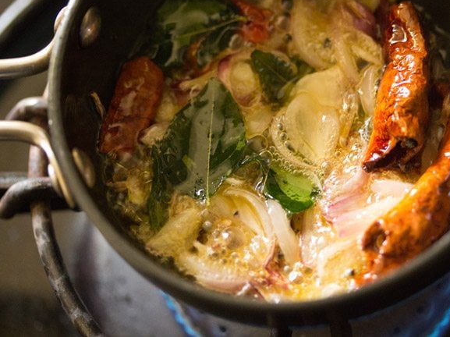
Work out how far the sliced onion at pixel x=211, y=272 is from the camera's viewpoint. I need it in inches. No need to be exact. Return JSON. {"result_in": 10}
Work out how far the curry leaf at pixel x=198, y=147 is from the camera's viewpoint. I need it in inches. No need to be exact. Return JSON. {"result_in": 10}
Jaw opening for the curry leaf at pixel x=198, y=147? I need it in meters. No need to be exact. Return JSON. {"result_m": 0.02}
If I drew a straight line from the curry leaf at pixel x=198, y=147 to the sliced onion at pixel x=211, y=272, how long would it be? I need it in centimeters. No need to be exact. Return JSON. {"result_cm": 4}
